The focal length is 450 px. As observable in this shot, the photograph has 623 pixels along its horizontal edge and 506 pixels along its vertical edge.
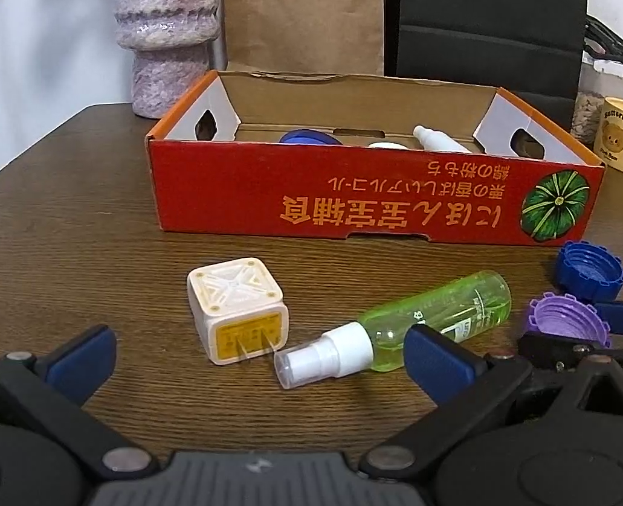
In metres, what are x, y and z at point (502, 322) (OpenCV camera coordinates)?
(0.113, 0.042, 0.248)

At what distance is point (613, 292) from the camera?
0.25 meters

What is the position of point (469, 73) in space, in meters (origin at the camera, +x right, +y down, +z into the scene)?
(0.196, -0.211, 0.491)

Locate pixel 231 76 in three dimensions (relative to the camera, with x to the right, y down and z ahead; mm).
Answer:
(-84, -191, 457)

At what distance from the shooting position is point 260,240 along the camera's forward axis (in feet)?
1.01

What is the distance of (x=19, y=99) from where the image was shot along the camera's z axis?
612 mm

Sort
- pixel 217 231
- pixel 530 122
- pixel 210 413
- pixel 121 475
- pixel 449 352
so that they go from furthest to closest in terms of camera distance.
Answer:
pixel 530 122 → pixel 217 231 → pixel 210 413 → pixel 449 352 → pixel 121 475

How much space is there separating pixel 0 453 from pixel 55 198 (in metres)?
0.35

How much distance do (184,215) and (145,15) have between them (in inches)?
11.70

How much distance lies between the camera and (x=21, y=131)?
2.121 feet

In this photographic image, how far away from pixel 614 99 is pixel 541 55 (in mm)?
141

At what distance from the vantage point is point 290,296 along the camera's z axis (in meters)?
0.26

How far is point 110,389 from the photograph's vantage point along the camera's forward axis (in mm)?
193

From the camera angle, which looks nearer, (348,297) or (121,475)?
(121,475)

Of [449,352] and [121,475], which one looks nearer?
[121,475]

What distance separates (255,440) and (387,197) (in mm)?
176

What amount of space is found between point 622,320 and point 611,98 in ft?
1.48

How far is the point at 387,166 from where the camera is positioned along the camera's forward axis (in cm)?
27.8

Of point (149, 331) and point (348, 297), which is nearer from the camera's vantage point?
point (149, 331)

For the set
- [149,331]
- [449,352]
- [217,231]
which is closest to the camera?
[449,352]

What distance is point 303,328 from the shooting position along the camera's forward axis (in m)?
0.24

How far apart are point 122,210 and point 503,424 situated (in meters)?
0.32

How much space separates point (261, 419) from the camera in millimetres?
189
